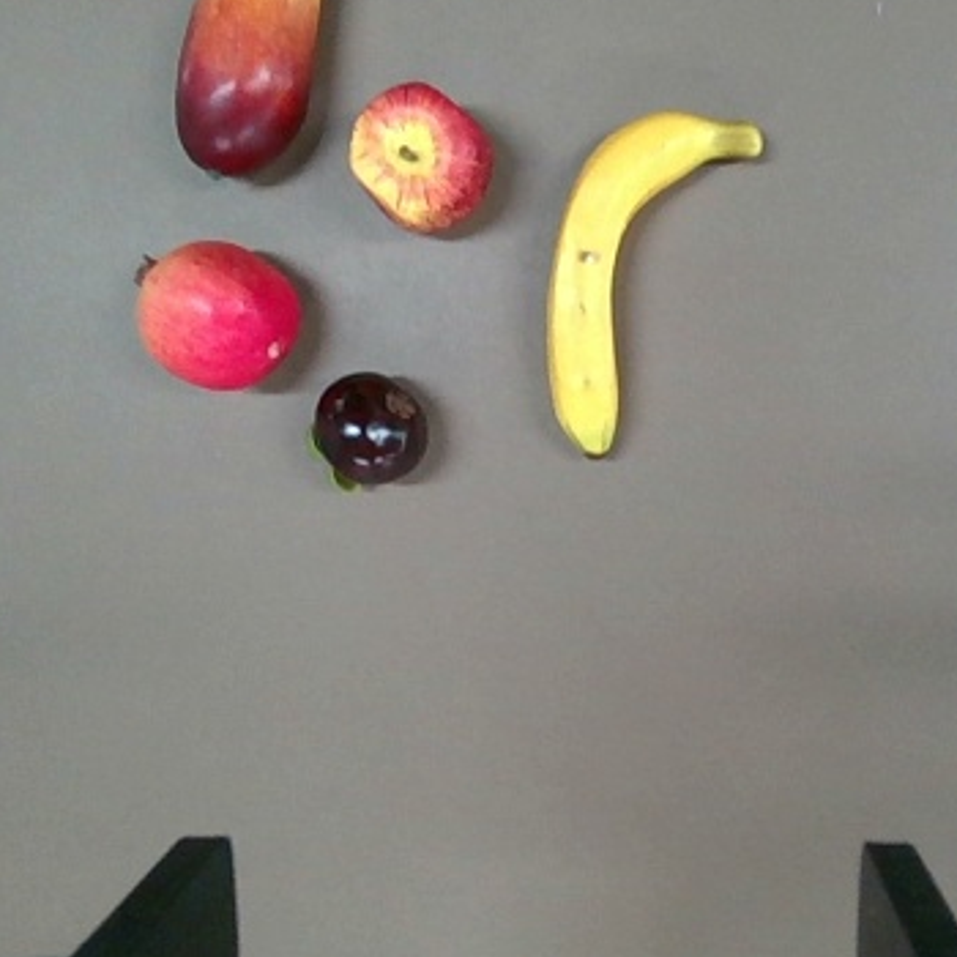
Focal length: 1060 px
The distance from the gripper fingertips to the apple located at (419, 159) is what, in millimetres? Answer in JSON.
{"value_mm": 428}
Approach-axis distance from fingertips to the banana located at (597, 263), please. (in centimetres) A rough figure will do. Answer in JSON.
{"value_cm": 40}
